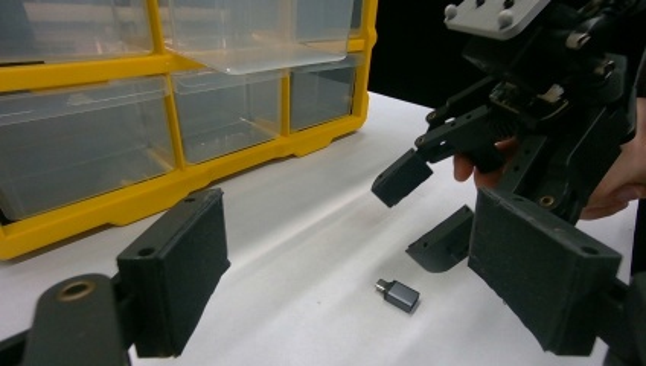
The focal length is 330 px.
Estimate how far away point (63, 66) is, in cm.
19.8
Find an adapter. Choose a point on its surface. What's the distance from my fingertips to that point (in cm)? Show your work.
Where the fingertips would meet: at (351, 205), depth ≈ 11.4 cm
Adapter: at (396, 295), depth ≈ 20.8 cm
Forward = object depth − fingertip depth = 20.8 − 11.4 = 9.4 cm
Right of the fingertips ≈ 3.7 cm
Down from the fingertips ≈ 6.3 cm
Total distance = √(forward² + right² + down²) = √(9.4² + 3.7² + 6.3²) = 11.9 cm
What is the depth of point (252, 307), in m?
0.201
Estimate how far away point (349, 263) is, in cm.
24.1
